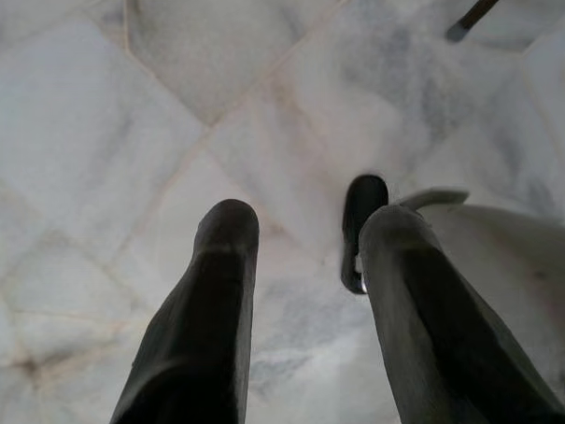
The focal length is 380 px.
(1) Distance of the surface at <280, 90> from the lens? Measure in inches.
Solution: 23.2
(2) For this image, determine the depth of the marble floor at <93, 129>. Measure in inches.
Solution: 23.3
(3) So how far away from us is the surface at <382, 153> in this picture? Measure in inches.
Solution: 23.9
(4) What depth does the camera see the surface at <486, 80> at? Measure in inches.
Solution: 23.4
(5) Depth of the surface at <509, 35> from the viewer? Measure in inches.
Solution: 23.0
(6) Is the surface at <115, 197> at less than 14 in from the camera?
Solution: Nope.
(7) So how far away from us is the surface at <159, 252> in this picture? Measure in inches.
Solution: 24.5
